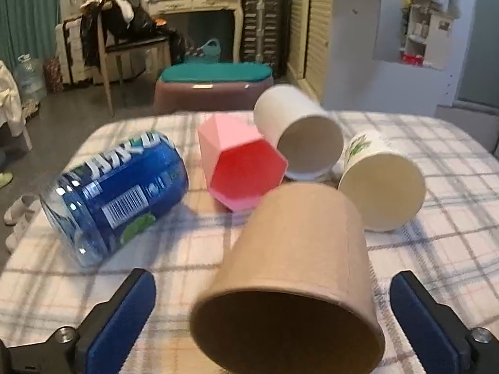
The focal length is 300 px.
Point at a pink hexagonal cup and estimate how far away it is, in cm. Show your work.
Position in the image: (243, 166)
Endpoints: (207, 186), (261, 134)
Apparent size = √((261 − 207)² + (186 − 134)²) = 75 px
True size ≈ 5.9 cm
Distance = focal length × true size ÷ apparent size = 300 × 5.9 ÷ 75 = 23.6 cm
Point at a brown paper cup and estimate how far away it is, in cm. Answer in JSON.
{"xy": [284, 315], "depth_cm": 16.5}
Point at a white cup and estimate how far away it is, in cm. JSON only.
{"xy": [292, 122], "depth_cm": 26.1}
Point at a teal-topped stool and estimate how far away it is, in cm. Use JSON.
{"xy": [189, 85], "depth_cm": 71.2}
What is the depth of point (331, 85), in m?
1.25
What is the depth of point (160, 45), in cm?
153.0
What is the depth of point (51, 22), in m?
2.12
